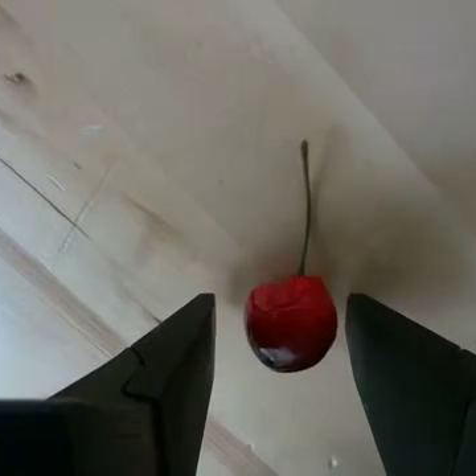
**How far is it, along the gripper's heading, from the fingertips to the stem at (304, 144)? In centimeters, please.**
roughly 0.8 cm

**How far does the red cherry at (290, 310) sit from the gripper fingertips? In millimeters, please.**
roughly 12 mm

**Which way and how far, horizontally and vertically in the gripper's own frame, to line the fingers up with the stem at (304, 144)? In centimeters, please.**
0.3 cm to the right, 4.2 cm up

